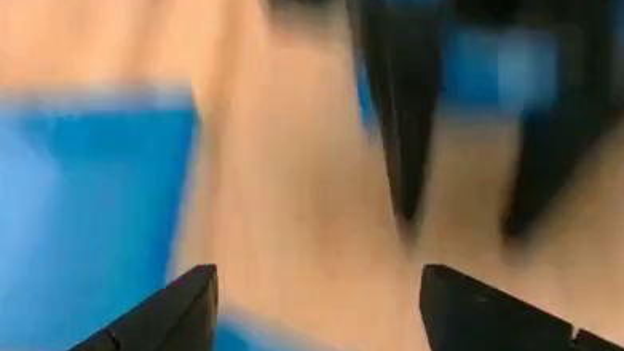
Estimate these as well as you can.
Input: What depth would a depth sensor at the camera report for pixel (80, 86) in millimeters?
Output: 288 mm
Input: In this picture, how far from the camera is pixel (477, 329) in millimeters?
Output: 85 mm
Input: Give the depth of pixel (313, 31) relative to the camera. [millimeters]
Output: 296 mm
